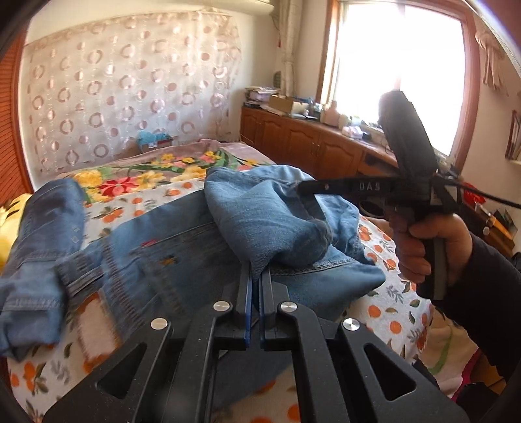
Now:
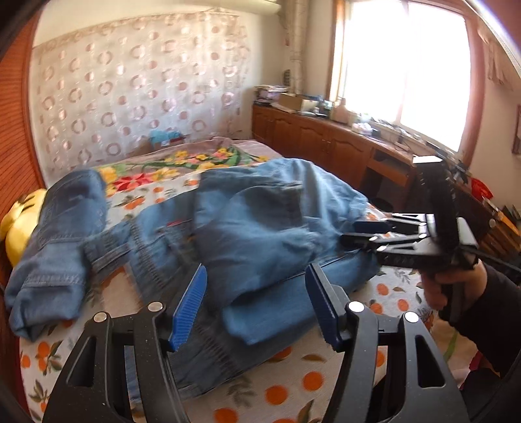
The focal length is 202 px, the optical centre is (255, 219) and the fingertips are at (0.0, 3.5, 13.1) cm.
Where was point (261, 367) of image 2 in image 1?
[245, 399]
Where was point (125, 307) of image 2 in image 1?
[102, 336]
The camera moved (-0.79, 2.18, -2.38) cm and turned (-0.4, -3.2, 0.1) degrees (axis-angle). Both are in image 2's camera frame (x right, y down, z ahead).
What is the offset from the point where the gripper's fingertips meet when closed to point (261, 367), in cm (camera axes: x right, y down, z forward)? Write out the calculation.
Same point in image 1: (245, 399)
Lens distortion: too large to triangulate
Depth ~ 15.0 cm
Right of the camera ~ 0.6 cm
Down from the camera ~ 13.7 cm
From the fingertips = (right, down, depth) - fingertips = (0.6, 13.7, 15.0) - (0.0, 3.5, 13.1) = (0.6, 10.2, 1.9) cm
If I closed now, would that point be between the fingertips? no
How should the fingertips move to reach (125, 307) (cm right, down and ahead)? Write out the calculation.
Same point in image 1: (102, 336)
Lens distortion: too large to triangulate
Depth ~ 15.4 cm
Right of the camera ~ -12.7 cm
Down from the camera ~ 8.6 cm
From the fingertips = (right, down, depth) - fingertips = (-12.7, 8.6, 15.4) - (0.0, 3.5, 13.1) = (-12.7, 5.1, 2.3) cm
If I closed now, would that point be between the fingertips? no
